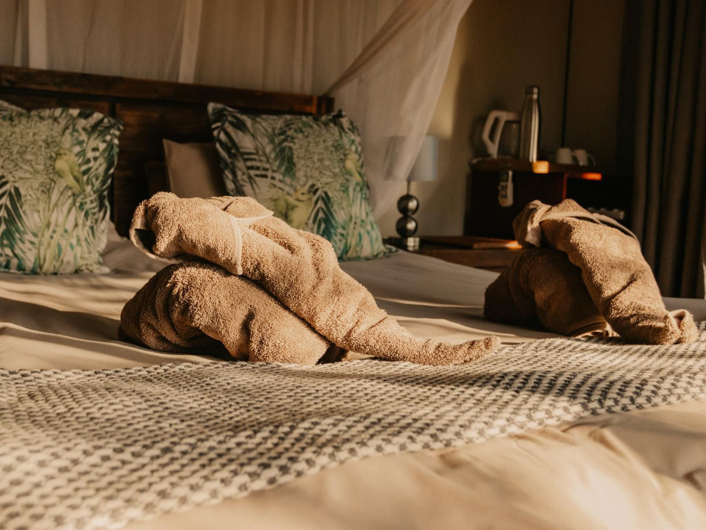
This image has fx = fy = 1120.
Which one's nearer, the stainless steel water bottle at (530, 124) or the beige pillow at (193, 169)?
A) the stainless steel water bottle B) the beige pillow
B
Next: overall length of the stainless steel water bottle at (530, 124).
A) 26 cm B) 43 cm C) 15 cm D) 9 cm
A
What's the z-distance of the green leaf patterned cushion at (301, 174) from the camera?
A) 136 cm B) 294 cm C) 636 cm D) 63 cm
B
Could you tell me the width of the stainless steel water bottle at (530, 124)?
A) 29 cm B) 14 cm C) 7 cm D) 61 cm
C
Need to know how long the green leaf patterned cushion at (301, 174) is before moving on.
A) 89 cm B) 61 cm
B
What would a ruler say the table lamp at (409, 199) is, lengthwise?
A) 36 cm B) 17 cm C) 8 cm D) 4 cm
A
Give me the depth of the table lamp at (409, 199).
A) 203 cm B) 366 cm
B
